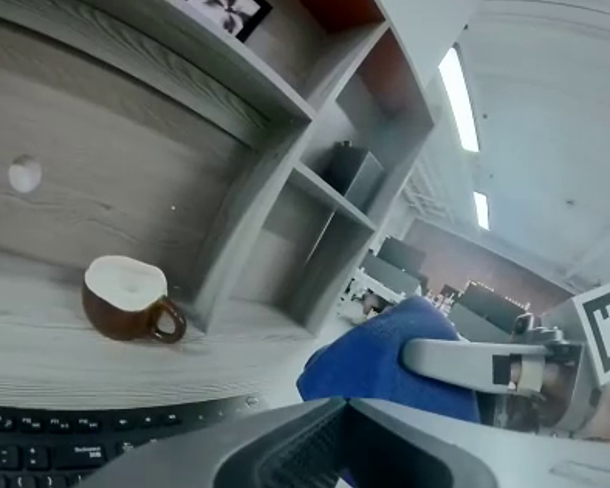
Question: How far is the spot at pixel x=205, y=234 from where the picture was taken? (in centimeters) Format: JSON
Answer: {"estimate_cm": 41.5}

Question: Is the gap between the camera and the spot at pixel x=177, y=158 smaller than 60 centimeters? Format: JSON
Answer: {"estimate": true}

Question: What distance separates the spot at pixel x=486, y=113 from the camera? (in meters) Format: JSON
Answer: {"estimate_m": 1.953}

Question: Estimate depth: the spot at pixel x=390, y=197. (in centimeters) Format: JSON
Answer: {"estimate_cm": 48.3}

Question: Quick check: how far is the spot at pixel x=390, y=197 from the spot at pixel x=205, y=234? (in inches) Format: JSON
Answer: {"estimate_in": 14.7}

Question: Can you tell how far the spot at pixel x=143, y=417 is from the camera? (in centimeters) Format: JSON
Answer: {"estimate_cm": 13.3}

